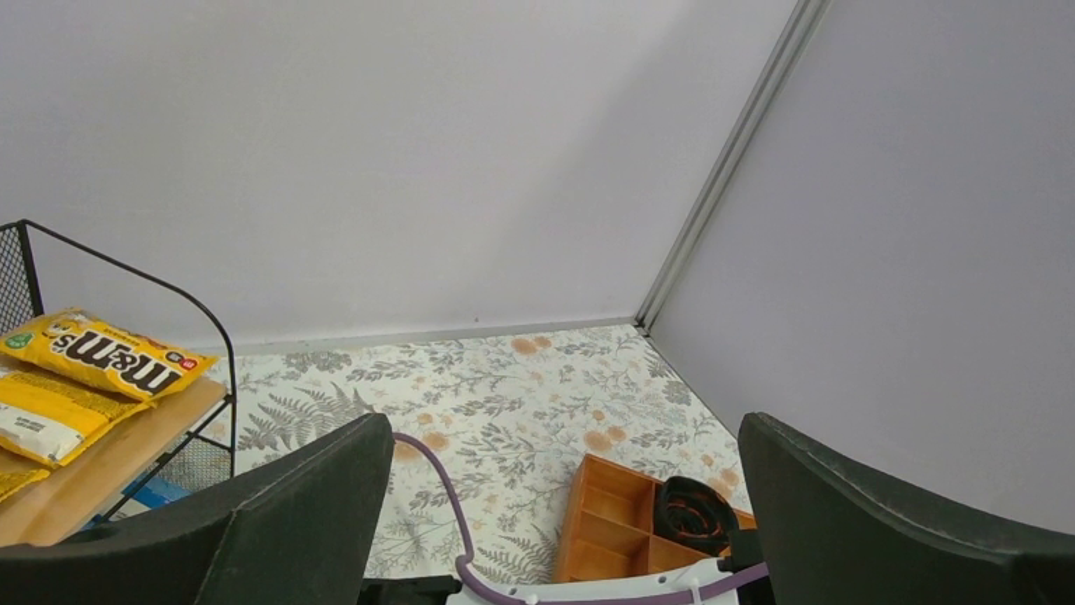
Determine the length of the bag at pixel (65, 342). 11.8 cm
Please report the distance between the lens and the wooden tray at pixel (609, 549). 67.6 cm
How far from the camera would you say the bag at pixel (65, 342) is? 41.3 cm
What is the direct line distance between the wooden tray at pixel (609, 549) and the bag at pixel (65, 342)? 52.7 cm
